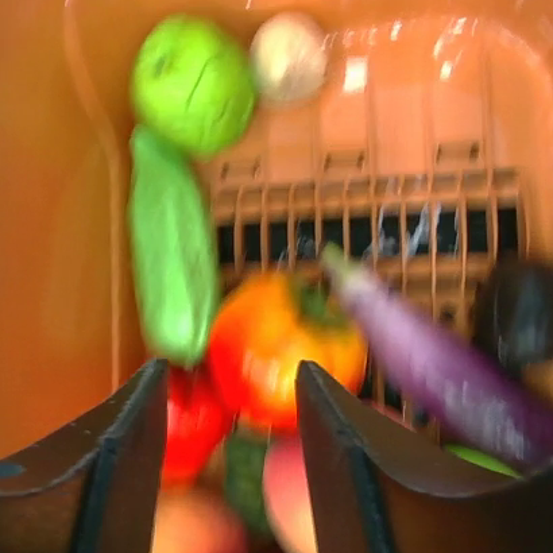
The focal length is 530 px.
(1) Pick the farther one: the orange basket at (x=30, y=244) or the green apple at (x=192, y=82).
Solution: The green apple.
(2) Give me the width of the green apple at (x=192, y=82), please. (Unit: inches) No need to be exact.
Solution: 3 inches.
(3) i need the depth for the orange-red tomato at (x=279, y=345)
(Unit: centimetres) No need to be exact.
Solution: 24 centimetres.
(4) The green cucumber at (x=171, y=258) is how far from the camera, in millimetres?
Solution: 284 millimetres.
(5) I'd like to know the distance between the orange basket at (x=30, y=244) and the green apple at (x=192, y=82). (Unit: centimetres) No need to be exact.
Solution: 12 centimetres.
